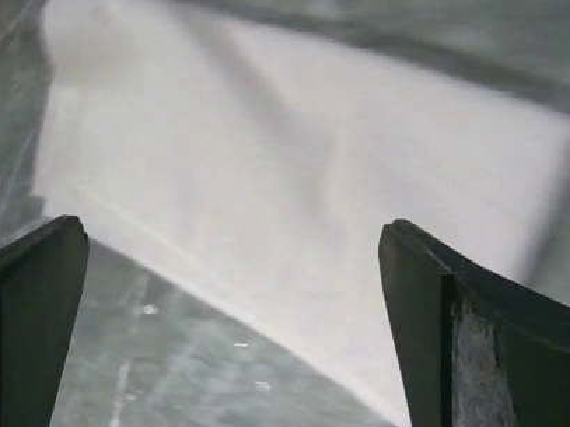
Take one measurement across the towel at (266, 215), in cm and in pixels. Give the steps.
Physical size ≈ 15.9 cm
Edges: (233, 317), (325, 39)
Size in pixels = sqrt((325 - 233)^2 + (317 - 39)^2) = 293 px
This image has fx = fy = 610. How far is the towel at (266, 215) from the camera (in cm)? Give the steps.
Depth = focal length * physical size / size in pixels = 610 * 15.9 / 293 = 33.1 cm
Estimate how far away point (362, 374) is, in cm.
30.7
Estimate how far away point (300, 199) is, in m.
0.321
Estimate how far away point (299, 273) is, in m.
0.316
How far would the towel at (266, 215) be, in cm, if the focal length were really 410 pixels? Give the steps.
Depth = focal length * physical size / size in pixels = 410 * 15.9 / 293 = 22.2 cm
